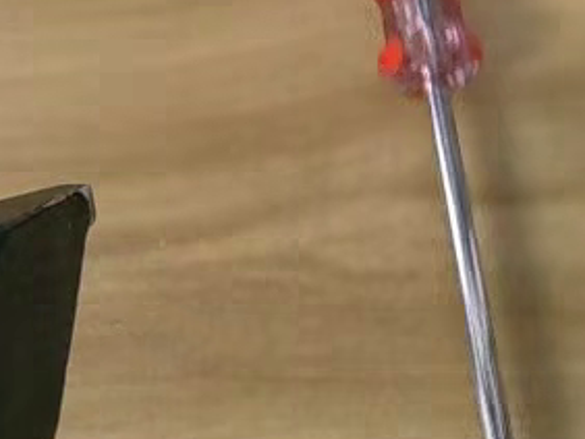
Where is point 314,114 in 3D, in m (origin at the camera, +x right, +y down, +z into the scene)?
(0.005, -0.023, 0.176)

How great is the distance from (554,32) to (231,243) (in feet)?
0.275

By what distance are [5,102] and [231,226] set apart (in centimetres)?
6.2

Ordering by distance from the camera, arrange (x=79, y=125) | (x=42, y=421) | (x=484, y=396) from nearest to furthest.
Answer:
(x=42, y=421) → (x=484, y=396) → (x=79, y=125)

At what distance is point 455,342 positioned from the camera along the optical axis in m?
0.163

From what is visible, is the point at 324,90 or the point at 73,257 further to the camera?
the point at 324,90

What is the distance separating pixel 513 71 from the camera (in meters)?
0.174

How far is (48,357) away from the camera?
0.088 m

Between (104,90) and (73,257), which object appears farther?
(104,90)

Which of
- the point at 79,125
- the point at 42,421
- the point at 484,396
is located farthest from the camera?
the point at 79,125

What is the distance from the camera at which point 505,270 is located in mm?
165

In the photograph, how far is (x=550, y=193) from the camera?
0.550ft

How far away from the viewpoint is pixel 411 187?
0.171 m

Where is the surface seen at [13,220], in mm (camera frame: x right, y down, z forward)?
(-28, 0, 82)

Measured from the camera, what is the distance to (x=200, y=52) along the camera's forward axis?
18.3 centimetres

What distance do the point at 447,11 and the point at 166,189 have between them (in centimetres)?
7.1

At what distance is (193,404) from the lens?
0.165 meters

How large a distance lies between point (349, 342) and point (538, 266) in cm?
4.1

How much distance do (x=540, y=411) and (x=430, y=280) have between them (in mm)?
32

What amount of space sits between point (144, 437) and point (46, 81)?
0.082m

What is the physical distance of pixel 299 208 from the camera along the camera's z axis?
0.564ft

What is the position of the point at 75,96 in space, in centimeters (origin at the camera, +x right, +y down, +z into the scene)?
(-4.9, -2.8, 18.4)

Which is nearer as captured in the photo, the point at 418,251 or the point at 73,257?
the point at 73,257
